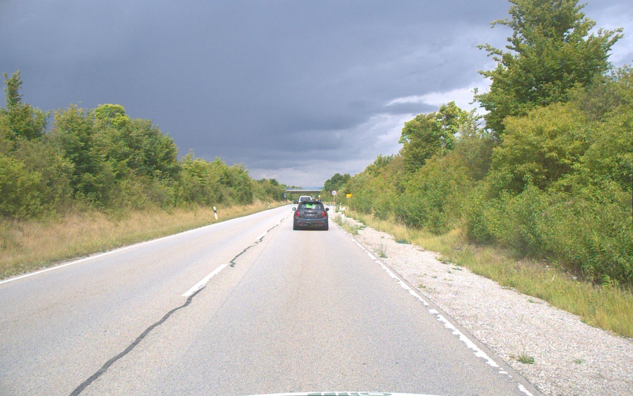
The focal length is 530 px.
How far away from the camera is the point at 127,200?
104 feet

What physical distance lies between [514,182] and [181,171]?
104 feet

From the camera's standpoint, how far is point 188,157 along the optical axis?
52.4m

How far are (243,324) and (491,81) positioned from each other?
19273mm

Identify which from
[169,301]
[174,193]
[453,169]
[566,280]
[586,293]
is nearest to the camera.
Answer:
[169,301]

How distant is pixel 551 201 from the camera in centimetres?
1416

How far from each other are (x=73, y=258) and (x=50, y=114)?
601 inches

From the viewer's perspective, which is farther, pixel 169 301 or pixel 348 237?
pixel 348 237

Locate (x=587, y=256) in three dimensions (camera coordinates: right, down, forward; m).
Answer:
(5.09, 1.13, 10.20)

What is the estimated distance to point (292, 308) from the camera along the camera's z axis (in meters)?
7.59

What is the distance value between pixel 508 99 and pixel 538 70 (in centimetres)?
183

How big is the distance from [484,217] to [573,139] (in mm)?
3794

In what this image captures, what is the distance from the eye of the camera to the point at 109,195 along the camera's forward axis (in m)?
27.7

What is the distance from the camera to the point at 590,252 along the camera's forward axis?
1039 centimetres

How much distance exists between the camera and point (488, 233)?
16.4m

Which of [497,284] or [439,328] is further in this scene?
[497,284]

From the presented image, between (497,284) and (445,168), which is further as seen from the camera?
(445,168)

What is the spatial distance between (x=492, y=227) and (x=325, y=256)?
4997mm

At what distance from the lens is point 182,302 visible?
7.95 metres

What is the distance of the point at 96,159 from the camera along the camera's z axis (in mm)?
26450

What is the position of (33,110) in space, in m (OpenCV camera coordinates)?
(-13.78, -3.85, 25.43)

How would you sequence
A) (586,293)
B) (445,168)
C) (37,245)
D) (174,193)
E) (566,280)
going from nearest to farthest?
(586,293)
(566,280)
(37,245)
(445,168)
(174,193)

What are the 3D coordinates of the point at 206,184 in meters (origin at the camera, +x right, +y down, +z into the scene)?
(-11.59, -0.94, 53.60)
